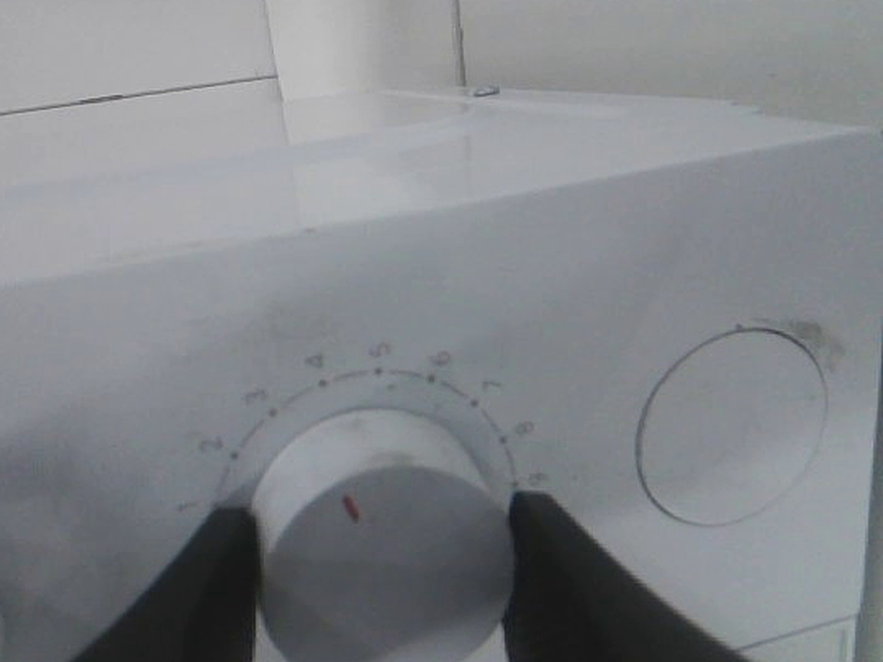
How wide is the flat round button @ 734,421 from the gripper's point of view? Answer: I'd estimate 3.6 cm.
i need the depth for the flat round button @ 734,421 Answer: It's 13.7 cm away.
